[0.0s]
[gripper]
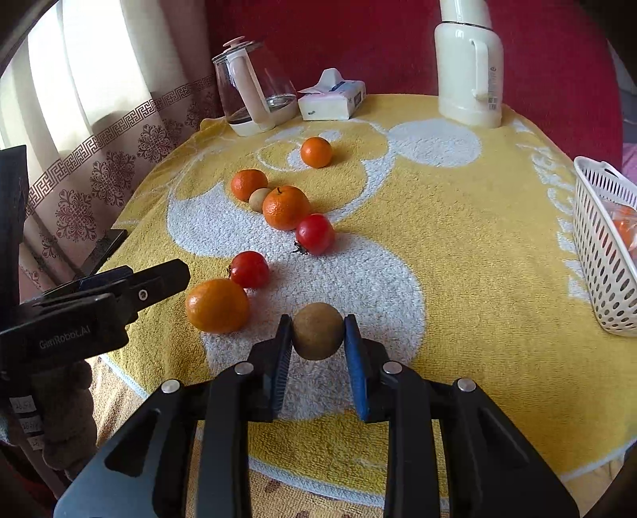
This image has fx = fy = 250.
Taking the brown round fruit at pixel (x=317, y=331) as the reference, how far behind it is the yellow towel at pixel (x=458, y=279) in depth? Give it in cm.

~3.9 centimeters

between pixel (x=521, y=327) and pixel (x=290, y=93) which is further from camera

pixel (x=290, y=93)

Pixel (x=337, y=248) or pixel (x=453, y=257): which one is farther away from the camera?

pixel (x=337, y=248)

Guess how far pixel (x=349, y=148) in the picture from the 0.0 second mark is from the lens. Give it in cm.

~28.8 centimeters

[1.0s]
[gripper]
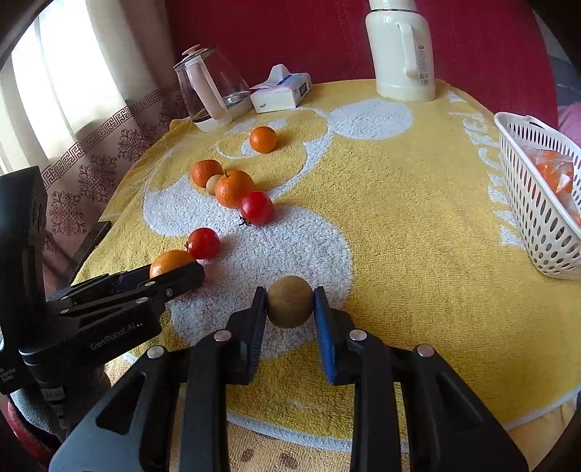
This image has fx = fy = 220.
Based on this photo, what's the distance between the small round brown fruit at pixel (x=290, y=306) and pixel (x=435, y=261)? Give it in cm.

~10.4 centimeters

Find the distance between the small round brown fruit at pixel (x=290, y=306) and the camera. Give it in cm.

~10.8 centimeters

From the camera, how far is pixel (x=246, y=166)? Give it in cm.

~27.9 centimeters

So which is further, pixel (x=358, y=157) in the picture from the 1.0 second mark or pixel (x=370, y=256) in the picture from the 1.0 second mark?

pixel (x=358, y=157) in the picture from the 1.0 second mark

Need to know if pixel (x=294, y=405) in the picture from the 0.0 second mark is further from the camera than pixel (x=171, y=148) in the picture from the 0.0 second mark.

no

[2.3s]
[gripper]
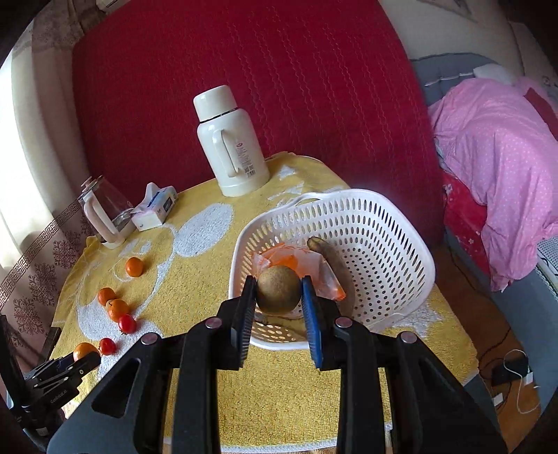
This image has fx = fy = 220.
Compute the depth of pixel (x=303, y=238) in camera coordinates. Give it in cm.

~26.0 centimeters

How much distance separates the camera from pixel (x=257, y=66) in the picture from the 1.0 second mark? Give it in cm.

~69.5 centimeters

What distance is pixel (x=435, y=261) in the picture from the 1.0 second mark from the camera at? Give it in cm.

~12.9 centimeters

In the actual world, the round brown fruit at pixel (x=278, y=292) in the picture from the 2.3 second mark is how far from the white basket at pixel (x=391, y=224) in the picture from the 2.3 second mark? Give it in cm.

~15.0 centimeters

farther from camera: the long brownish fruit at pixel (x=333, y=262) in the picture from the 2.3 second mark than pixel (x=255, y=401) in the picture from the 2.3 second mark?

yes

